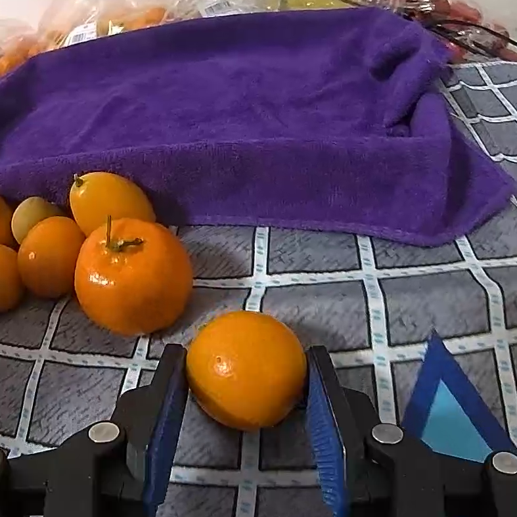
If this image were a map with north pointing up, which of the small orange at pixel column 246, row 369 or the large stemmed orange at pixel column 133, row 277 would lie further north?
the large stemmed orange
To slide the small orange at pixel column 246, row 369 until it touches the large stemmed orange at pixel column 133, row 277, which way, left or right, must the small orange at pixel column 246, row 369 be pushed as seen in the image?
left
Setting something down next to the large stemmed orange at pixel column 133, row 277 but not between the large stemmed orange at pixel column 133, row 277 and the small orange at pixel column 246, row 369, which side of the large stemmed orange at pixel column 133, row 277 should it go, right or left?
left
